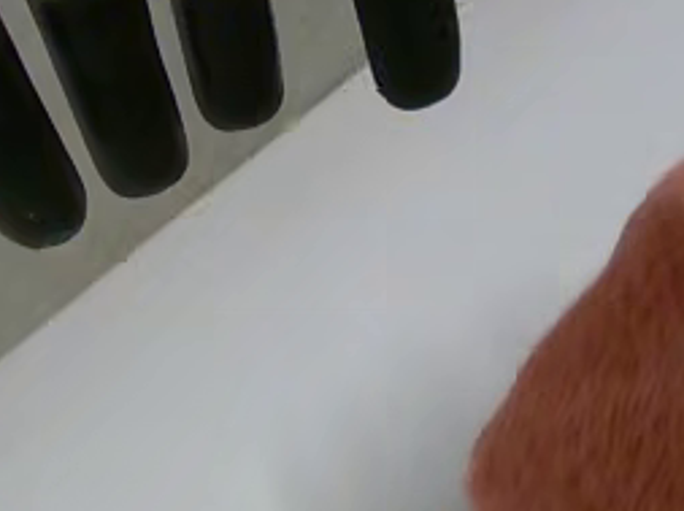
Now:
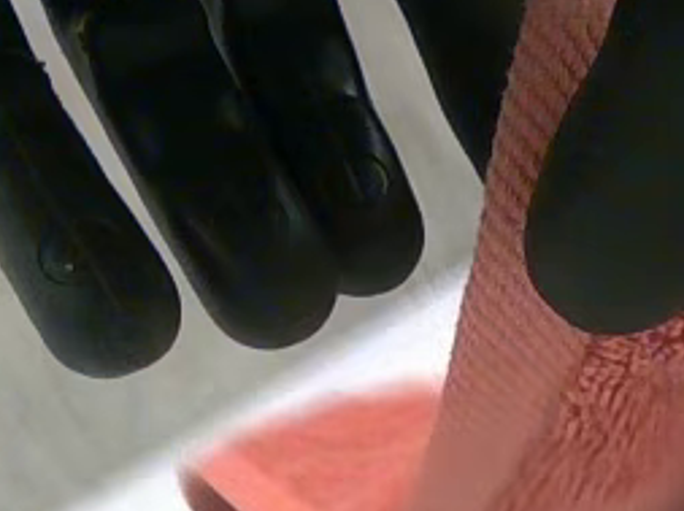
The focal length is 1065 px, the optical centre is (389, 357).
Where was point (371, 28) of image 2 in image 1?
out of view
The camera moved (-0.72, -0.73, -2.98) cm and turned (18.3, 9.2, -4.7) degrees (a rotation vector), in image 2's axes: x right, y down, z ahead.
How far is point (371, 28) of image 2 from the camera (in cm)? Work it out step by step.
Match in image 1: out of view, so can't triangulate
Estimated depth ≈ 66.8 cm
